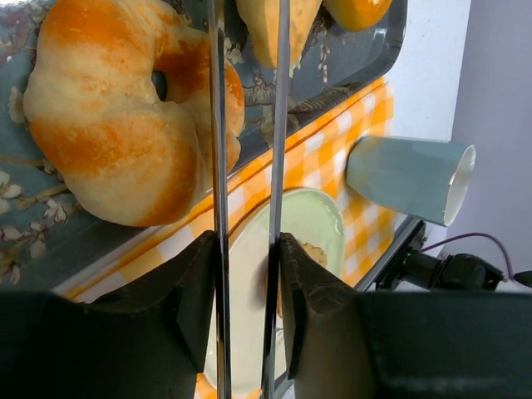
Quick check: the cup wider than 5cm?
Yes

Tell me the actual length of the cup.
About 12.8cm

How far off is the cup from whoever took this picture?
About 30.6cm

